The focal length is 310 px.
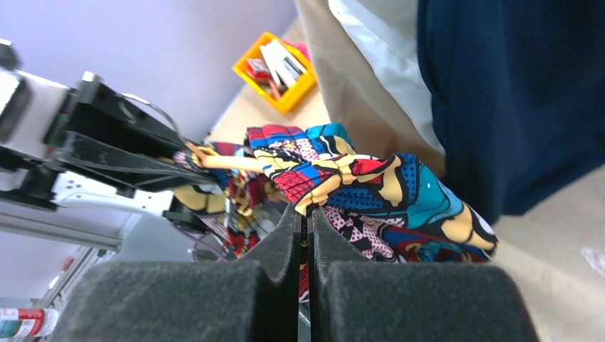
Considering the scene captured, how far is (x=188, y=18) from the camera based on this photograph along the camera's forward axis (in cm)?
69.6

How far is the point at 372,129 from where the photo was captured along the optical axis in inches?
15.54

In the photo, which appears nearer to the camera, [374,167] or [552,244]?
[374,167]

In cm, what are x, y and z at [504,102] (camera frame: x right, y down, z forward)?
(13.5, -5.1, 21.2)

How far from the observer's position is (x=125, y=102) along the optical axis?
0.840ft

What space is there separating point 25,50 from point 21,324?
628 millimetres

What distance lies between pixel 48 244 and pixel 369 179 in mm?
1067

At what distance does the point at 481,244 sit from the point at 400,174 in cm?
7.0

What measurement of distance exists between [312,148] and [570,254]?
1.324ft

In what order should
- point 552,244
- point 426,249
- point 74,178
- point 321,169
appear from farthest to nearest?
point 74,178 → point 552,244 → point 426,249 → point 321,169

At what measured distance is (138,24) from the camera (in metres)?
0.638

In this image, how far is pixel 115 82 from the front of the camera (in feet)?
2.162

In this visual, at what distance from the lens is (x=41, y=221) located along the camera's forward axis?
2.162ft

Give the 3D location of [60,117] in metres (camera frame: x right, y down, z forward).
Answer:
(-0.189, -0.044, 0.233)

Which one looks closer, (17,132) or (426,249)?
(426,249)

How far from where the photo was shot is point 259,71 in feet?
2.261

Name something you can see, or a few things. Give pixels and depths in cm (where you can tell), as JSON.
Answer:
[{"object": "navy garment", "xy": [514, 93], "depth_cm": 21.8}, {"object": "shorts", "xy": [386, 185], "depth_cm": 15.5}, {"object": "hanger", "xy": [222, 162]}]

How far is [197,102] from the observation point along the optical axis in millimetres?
803
